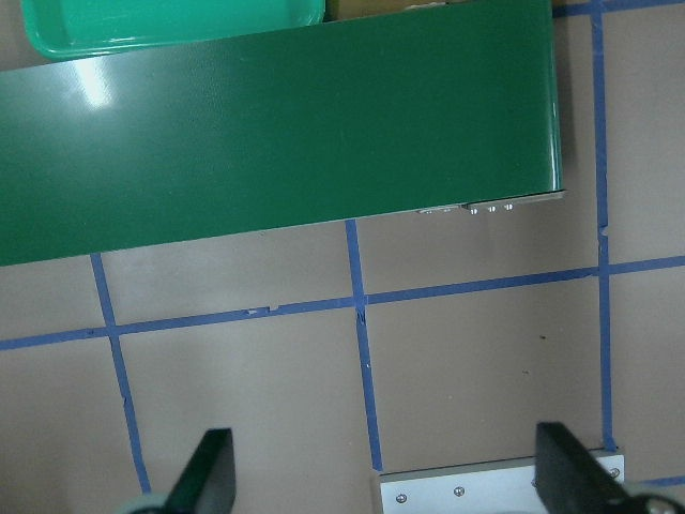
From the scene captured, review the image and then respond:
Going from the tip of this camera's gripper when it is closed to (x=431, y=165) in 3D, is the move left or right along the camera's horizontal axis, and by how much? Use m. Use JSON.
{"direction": "right", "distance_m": 0.056}

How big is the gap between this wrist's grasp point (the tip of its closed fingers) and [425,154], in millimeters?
272

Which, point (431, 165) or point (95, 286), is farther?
point (95, 286)

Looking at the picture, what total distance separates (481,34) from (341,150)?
135mm

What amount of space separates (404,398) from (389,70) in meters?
0.313

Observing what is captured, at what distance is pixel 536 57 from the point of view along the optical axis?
14.86 inches

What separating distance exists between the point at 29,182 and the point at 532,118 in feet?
1.306

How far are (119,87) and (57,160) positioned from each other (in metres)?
0.076

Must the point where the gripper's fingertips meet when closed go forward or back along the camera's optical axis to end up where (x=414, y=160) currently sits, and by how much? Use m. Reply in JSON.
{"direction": "forward", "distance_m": 0.229}

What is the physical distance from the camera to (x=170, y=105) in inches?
15.14

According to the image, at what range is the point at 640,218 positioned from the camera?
0.470m

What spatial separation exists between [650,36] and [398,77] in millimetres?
245

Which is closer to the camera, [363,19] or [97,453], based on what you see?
[363,19]

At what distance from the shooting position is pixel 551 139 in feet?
1.270

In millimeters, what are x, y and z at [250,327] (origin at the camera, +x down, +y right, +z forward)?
(69, -92, 490)

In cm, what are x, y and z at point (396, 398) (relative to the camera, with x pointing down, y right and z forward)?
(14.4, 5.2, 50.5)

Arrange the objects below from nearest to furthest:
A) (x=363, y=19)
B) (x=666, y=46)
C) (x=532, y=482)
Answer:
(x=363, y=19) → (x=666, y=46) → (x=532, y=482)

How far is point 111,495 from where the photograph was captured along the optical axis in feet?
1.727

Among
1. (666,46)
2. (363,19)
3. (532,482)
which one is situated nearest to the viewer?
(363,19)

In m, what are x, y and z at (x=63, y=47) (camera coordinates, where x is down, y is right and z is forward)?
(-0.179, -0.240, 0.423)

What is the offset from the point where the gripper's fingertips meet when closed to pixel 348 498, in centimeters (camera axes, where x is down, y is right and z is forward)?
(19.8, -0.8, 36.6)

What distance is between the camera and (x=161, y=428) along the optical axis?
51.1 centimetres

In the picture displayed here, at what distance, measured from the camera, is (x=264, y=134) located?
387mm

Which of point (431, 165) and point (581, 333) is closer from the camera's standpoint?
point (431, 165)

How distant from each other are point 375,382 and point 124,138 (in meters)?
0.319

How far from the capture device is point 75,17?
1.427 ft

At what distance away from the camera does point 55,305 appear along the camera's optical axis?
0.487 meters
